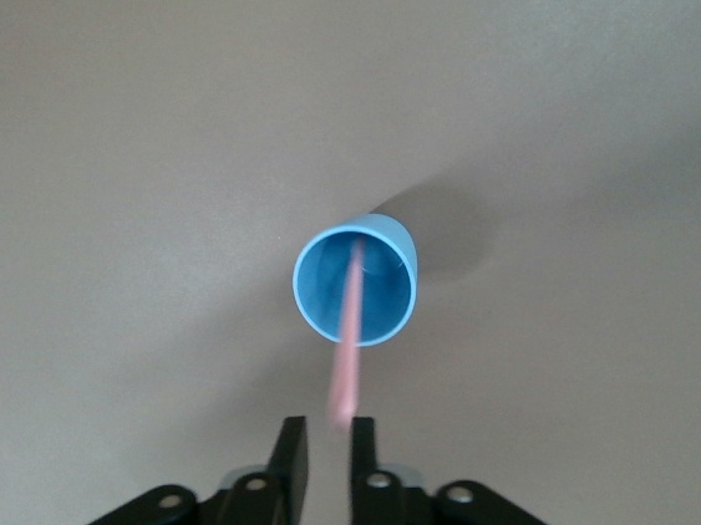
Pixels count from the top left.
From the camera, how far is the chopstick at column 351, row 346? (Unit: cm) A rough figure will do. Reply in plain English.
The chopstick at column 351, row 346 sits 22cm from the camera.
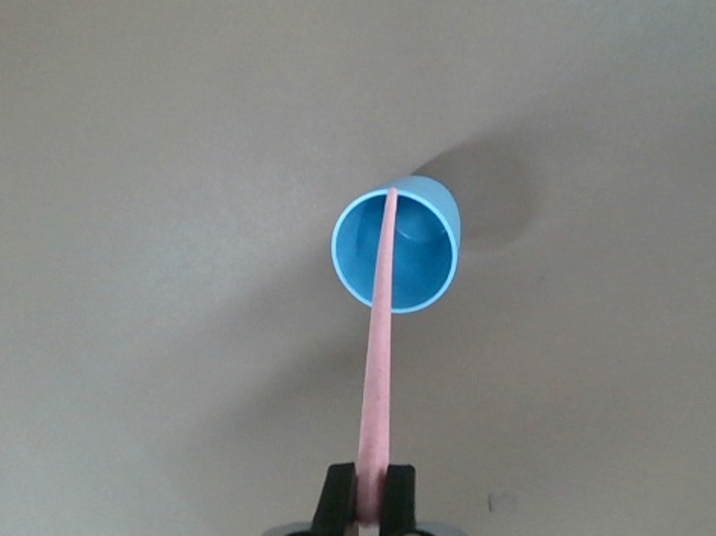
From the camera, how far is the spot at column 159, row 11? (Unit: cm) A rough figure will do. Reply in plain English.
The spot at column 159, row 11 sits 46cm from the camera.
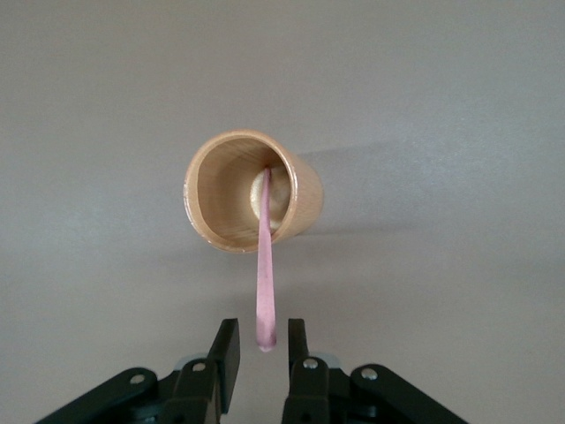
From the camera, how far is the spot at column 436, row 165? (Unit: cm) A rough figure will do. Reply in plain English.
The spot at column 436, row 165 sits 32cm from the camera.
